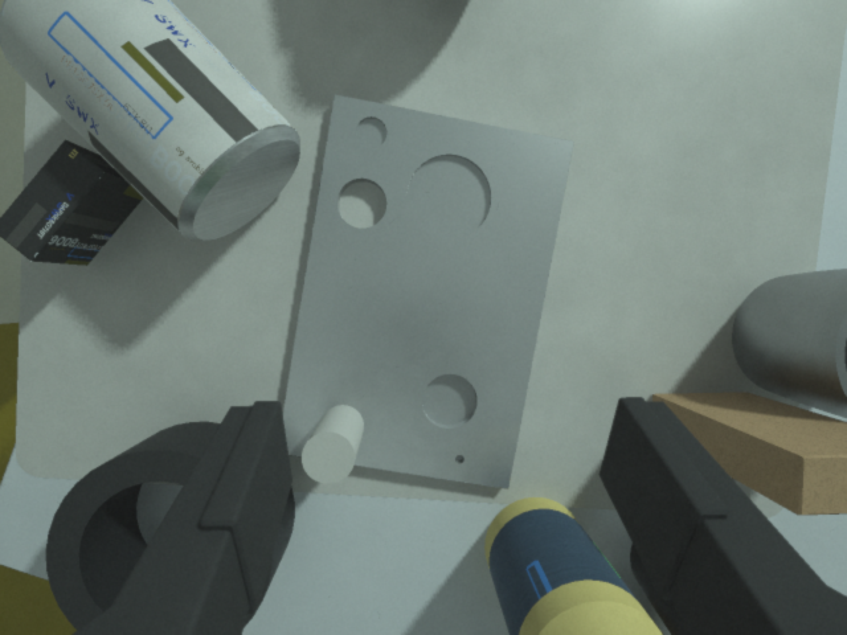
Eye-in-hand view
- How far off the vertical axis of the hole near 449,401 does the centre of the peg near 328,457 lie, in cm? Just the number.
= 6.3
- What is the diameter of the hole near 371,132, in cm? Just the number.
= 1.7
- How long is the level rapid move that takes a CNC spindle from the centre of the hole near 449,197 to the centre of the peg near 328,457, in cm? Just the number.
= 14.2
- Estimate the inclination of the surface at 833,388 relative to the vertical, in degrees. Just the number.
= 0
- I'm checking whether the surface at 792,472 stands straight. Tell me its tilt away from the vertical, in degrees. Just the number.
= 0
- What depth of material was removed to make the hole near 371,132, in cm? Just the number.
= 0.3
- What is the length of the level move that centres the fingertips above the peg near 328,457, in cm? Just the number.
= 6.4
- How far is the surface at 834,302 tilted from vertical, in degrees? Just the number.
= 0
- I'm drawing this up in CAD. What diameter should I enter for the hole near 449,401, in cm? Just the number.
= 3.2
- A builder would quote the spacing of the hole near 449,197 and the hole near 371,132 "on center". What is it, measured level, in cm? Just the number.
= 5.5
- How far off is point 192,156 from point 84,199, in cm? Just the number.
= 7.5
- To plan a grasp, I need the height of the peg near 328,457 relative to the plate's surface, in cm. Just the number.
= 5.0
